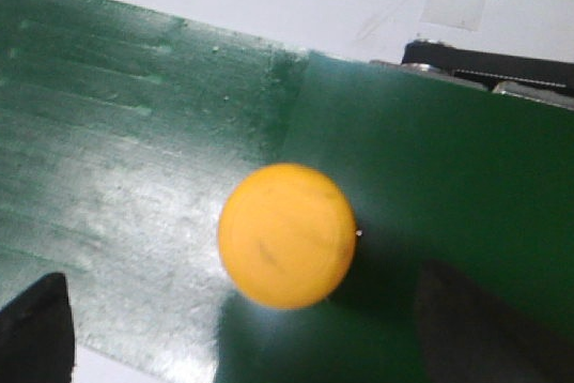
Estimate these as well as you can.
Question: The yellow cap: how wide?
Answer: roughly 4.1 centimeters

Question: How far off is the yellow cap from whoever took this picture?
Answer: roughly 15.0 centimeters

